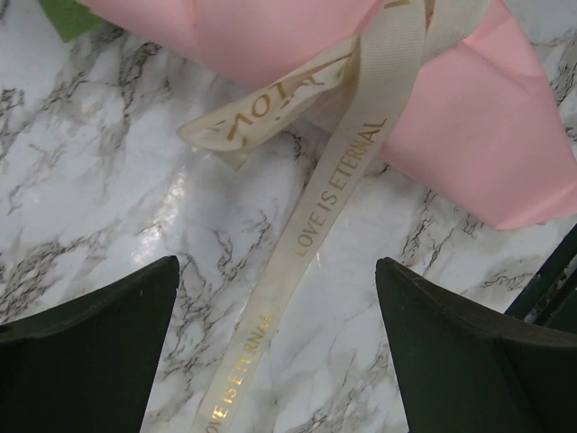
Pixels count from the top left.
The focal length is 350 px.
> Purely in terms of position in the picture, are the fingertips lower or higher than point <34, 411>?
Higher
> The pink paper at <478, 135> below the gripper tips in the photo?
No
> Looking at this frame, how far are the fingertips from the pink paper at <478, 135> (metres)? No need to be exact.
0.12 m
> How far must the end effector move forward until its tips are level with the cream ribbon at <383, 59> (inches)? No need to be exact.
2 in
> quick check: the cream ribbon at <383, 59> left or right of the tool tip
Right
